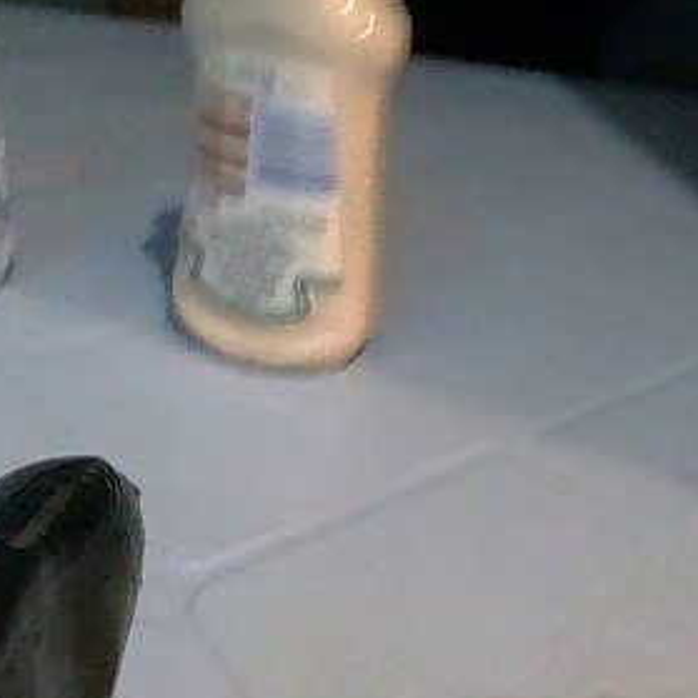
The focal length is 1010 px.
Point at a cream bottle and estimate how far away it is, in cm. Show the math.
Location: (298, 28)
Edges: (197, 106), (390, 113)
Size in pixels = √((390 - 197)² + (113 - 106)²) = 193 px
Actual size ≈ 4.8 cm
Depth = focal length · actual size / size in pixels = 1010 · 4.8 / 193 = 25.1 cm
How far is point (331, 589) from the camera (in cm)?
20.7
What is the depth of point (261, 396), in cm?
27.6
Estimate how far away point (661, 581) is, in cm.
22.4
